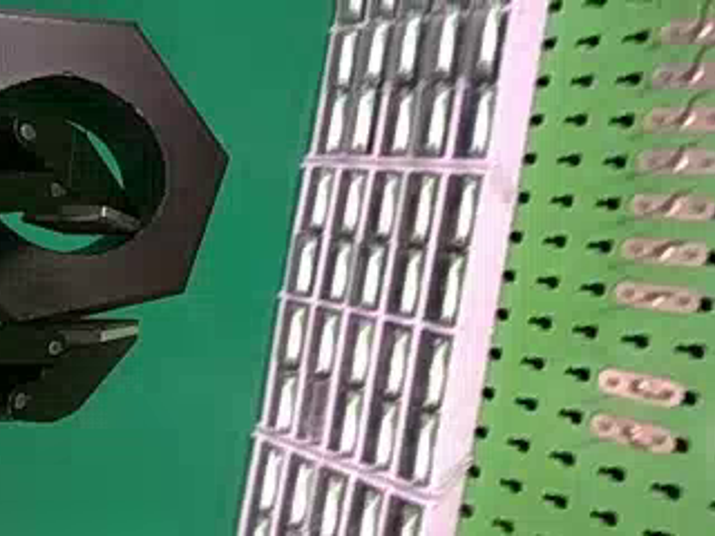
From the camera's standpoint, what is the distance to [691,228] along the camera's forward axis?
1.750 ft

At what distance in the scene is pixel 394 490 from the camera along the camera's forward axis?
48.5cm

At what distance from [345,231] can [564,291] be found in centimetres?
27.0

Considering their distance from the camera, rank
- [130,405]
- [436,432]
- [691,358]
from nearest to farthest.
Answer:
[130,405]
[436,432]
[691,358]

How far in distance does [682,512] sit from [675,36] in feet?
1.70

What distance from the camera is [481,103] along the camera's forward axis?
1.616ft

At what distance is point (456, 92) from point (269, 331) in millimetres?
336

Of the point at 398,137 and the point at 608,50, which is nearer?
the point at 398,137

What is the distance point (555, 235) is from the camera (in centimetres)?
59.4

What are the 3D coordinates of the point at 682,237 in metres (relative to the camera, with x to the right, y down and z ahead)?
(0.351, -0.032, 0.536)

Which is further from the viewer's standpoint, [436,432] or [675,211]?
[675,211]

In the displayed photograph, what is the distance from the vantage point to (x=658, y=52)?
567 millimetres

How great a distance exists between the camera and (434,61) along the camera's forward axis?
1.662ft

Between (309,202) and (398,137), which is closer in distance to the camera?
(398,137)

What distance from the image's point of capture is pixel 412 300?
1.646 ft

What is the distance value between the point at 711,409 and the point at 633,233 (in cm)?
19.9

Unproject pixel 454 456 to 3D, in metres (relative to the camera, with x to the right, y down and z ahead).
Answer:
(0.107, 0.210, 0.538)

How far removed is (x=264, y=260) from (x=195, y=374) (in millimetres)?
147

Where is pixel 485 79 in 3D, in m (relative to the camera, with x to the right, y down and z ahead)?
(0.127, -0.188, 0.487)

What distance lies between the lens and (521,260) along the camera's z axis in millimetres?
608

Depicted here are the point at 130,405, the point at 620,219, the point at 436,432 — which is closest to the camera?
the point at 130,405

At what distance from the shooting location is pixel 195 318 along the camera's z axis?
0.47 meters

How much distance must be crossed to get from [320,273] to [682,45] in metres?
0.48
